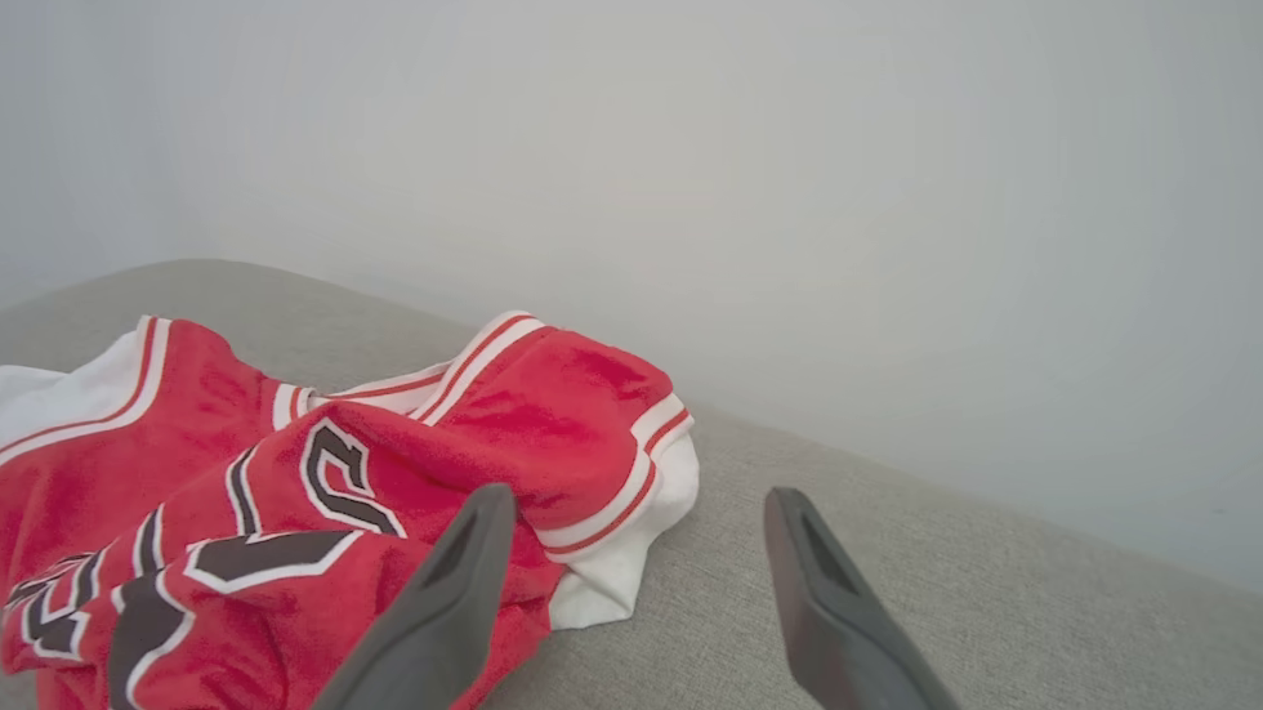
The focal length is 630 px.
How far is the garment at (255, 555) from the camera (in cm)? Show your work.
Real size ≈ 23.5 cm
Opposite edges: (1, 642), (686, 409)
Size in the image = sqrt((686 - 1)^2 + (642 - 409)^2) = 724 px
Distance from the camera = focal length * real size / size in the image = 630 * 23.5 / 724 = 20.4 cm
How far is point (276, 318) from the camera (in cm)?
47.8
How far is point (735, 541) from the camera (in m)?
0.288
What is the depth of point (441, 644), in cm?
7.8
